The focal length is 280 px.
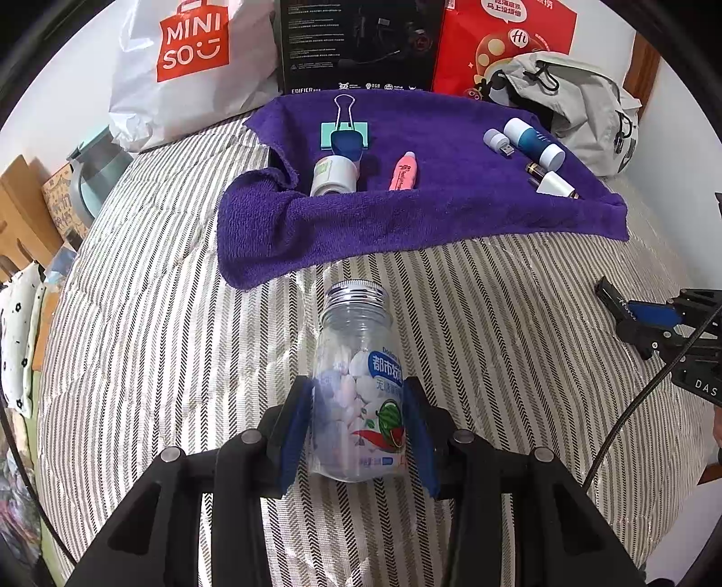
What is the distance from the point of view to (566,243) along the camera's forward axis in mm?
181

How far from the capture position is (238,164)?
8.48 inches

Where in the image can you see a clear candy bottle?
[356, 383]

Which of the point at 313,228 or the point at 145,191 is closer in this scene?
the point at 313,228

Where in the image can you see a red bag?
(506,40)

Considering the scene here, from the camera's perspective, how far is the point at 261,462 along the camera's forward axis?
0.069 metres

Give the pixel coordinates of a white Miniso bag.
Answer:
(190, 67)

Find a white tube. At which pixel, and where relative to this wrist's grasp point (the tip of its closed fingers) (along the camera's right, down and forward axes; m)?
(334, 176), offset (-0.013, -0.116, 0.021)

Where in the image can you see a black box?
(356, 46)

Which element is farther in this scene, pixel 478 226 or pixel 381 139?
pixel 381 139

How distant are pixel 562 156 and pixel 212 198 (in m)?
0.362

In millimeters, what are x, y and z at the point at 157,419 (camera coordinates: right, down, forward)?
(-105, 56, 111)

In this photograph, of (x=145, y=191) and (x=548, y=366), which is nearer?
(x=548, y=366)

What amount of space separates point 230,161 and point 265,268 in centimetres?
15.7

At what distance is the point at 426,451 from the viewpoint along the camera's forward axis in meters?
0.074

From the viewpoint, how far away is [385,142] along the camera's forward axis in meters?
0.225

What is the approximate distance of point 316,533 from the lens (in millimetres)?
91

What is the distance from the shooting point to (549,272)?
16.4 centimetres

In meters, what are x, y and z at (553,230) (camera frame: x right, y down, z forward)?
(0.165, -0.069, 0.182)

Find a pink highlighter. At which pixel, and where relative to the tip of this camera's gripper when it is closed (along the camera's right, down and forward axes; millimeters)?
[404, 172], offset (35, -136, 50)

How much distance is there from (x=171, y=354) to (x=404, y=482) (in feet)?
0.448

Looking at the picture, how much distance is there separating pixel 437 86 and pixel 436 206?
315 mm

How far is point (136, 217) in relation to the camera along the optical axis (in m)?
0.185
